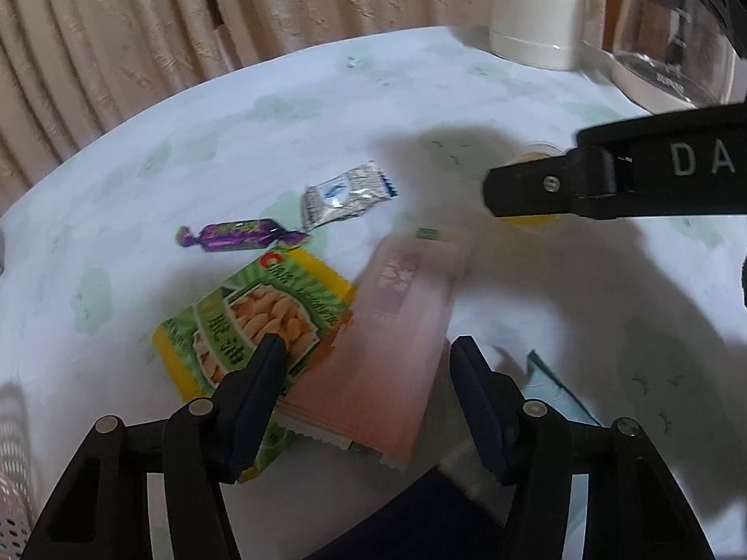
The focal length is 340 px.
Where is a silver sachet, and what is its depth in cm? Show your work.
Position in the image: (349, 199)
Edge pixels: (301, 214), (389, 178)
Size in pixels = sqrt((389 - 301)**2 + (214 - 178)**2) = 95 px
Physical size ~ 5.3 cm
Depth = focal length * physical size / size in pixels = 340 * 5.3 / 95 = 19.0 cm
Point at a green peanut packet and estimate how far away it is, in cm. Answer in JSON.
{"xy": [255, 320], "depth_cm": 13.6}
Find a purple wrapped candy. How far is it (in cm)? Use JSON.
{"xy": [239, 232], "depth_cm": 17.9}
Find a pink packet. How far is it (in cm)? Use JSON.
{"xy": [393, 348], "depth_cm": 11.3}
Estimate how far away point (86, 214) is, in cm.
25.3
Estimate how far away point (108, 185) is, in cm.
27.9
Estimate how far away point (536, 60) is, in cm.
30.5
